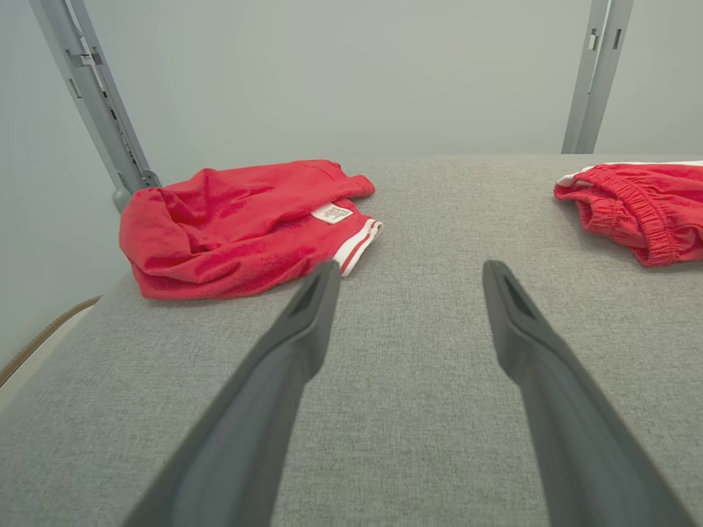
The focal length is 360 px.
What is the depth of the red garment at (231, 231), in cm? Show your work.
Physical span ≈ 19.4 cm
Endpoints: (120, 240), (373, 221)
Span in pixels = √((373 − 120)² + (240 − 221)²) = 254 px
Depth = focal length × physical span / span in pixels = 360 × 19.4 / 254 = 27.5 cm
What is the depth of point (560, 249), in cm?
29.6
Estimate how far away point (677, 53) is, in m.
0.68
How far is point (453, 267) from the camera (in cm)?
28.4
